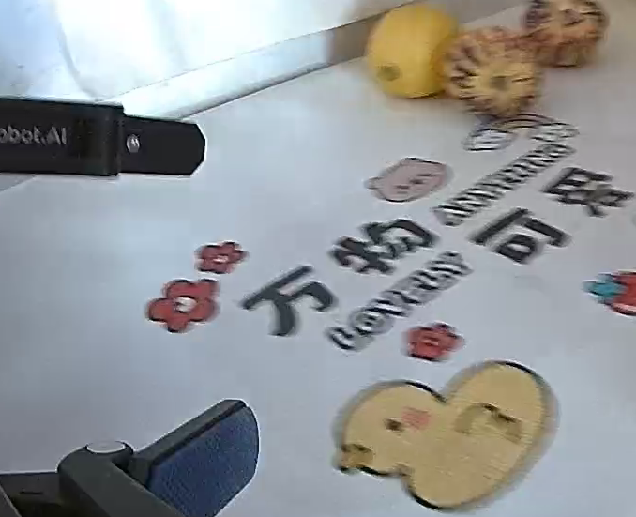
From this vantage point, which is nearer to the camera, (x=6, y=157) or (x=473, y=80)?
(x=6, y=157)

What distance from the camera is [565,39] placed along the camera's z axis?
1.286 ft

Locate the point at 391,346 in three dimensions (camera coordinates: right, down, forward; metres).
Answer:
(0.026, 0.032, 0.252)

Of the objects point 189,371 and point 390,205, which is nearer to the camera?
point 189,371

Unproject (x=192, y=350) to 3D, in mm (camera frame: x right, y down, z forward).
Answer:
(-50, 35, 270)

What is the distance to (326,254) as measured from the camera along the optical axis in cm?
30.3

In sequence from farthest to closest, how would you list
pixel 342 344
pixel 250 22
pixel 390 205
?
pixel 250 22 > pixel 390 205 > pixel 342 344

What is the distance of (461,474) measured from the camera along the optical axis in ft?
0.670

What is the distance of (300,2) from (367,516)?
1.021ft

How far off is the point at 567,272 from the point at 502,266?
0.027 meters

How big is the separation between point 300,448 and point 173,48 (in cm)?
24.2

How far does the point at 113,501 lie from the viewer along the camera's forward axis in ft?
0.255

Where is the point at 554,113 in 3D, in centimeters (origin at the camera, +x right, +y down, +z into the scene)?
(12.9, -8.1, 36.7)

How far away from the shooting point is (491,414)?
0.220 meters

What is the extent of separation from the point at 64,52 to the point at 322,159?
0.509ft

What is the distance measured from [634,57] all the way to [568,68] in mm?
50

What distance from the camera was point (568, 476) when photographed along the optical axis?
7.64 inches

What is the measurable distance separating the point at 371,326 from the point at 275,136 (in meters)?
0.158

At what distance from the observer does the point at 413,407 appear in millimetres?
228

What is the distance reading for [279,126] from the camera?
0.392 meters

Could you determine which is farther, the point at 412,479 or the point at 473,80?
the point at 473,80

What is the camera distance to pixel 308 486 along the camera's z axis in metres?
0.212

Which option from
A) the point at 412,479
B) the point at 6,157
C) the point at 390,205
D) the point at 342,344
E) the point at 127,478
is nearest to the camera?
the point at 127,478
